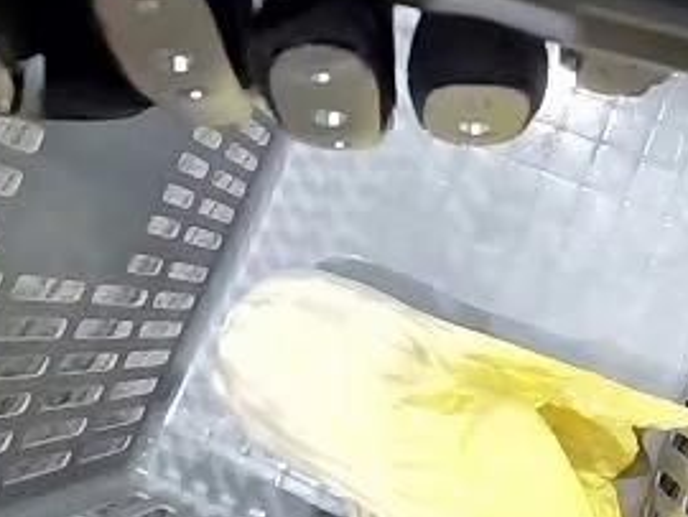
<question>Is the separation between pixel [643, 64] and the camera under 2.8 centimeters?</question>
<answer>No</answer>
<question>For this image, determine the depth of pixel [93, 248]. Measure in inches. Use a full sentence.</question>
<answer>Measured from the camera, pixel [93, 248] is 11.6 inches away.</answer>
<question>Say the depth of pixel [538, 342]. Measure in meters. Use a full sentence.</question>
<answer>The camera is separated from pixel [538, 342] by 0.344 meters.</answer>
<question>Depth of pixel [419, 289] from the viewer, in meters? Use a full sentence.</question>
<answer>Along the camera's viewing axis, pixel [419, 289] is 0.362 meters out.</answer>
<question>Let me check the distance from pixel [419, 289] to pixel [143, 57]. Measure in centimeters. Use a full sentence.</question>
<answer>A string stretched from pixel [419, 289] to pixel [143, 57] would measure 28.8 centimeters.</answer>
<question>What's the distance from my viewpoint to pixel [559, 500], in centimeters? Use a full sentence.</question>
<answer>Pixel [559, 500] appears at a camera distance of 29.6 centimeters.</answer>
